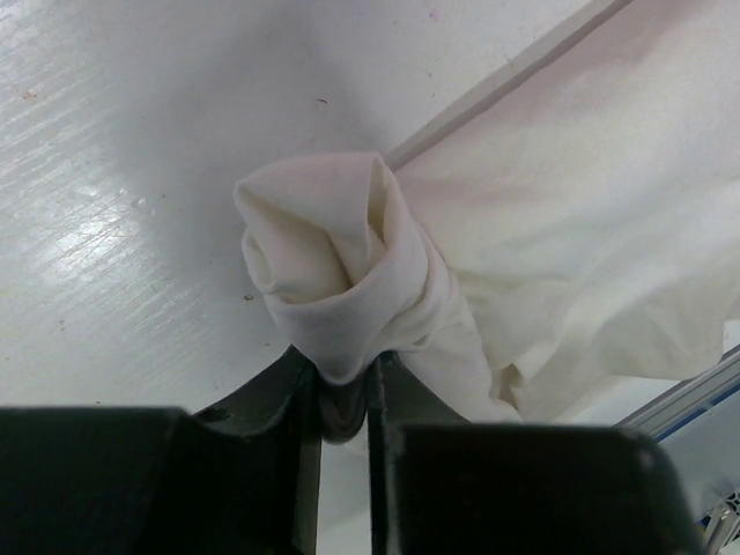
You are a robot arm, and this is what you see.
<question>Depth of the surface at [334, 537] minus depth of the surface at [31, 96]? [cm]</question>
<answer>17.7 centimetres.</answer>
<question>How far back from the lens is the surface at [222, 125]? [cm]</question>
<answer>11.2 centimetres.</answer>
<question>From the surface at [222, 125], how far is the surface at [548, 180]? [cm]</question>
<answer>9.5 centimetres.</answer>
<question>Tell me the distance from the camera to the surface at [702, 110]. [cm]</question>
<answer>13.9 centimetres.</answer>
